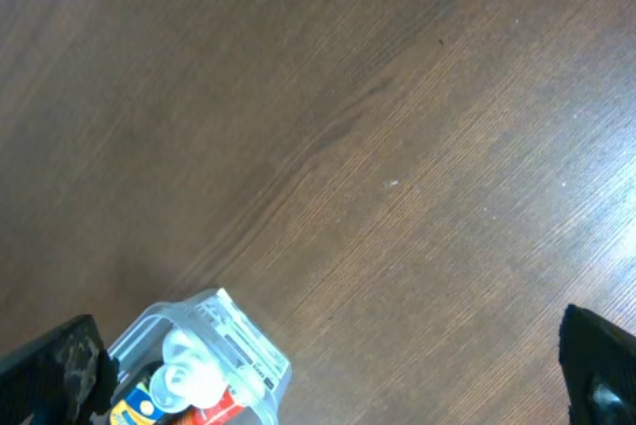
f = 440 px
**Sideways move to line up with the white bottle at pixel 187,383, please. I need it in inches.**
Seen from the wrist camera, the white bottle at pixel 187,383 is offset from the fingertips by 4.0 inches to the left.

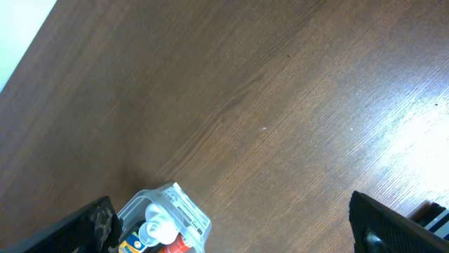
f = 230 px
**Sideways move to line up with the white bottle at pixel 158,231, please. I need it in inches.**
Seen from the wrist camera, the white bottle at pixel 158,231 is offset from the fingertips by 4.0 inches to the left.

